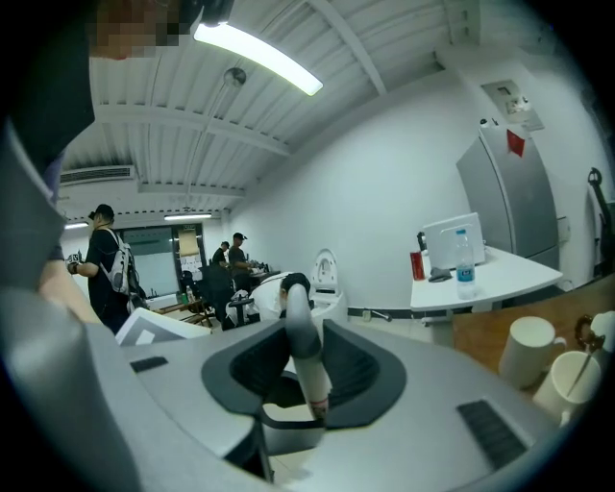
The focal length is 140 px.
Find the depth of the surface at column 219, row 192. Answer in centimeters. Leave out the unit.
309.7

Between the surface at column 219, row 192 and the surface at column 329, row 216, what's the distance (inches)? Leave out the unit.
109.2

